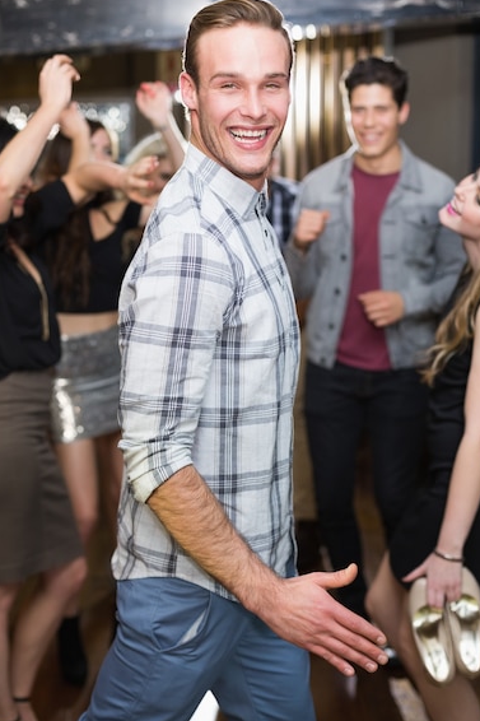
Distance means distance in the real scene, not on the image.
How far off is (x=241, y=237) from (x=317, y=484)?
169 cm

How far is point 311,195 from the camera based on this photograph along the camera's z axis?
9.91 feet

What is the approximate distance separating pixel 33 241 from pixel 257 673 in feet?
4.32

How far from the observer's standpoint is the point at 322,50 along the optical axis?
219 inches

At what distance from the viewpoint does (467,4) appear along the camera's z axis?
2874 mm

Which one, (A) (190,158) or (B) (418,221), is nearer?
(A) (190,158)

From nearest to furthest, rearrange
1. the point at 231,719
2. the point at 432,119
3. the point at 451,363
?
1. the point at 231,719
2. the point at 451,363
3. the point at 432,119

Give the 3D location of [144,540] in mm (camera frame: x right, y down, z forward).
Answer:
(-144, 272, 1469)

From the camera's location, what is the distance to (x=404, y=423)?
2.87 m

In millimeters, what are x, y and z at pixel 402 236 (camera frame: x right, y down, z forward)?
(483, -368, 2887)

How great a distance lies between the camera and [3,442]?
7.22 ft

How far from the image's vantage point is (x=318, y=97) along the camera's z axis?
5658 millimetres

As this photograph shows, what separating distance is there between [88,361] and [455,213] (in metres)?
1.19

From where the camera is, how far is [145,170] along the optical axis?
2.38 m

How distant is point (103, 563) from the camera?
11.6ft

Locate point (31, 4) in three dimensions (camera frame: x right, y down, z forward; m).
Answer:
(-0.67, -1.14, 3.12)

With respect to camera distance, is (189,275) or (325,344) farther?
(325,344)

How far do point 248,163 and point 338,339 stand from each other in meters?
1.53

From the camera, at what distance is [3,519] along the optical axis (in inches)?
86.9

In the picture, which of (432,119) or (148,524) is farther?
(432,119)

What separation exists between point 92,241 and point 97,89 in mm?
4319

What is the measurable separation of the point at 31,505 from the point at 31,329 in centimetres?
41

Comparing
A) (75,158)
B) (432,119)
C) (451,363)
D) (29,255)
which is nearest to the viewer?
(451,363)
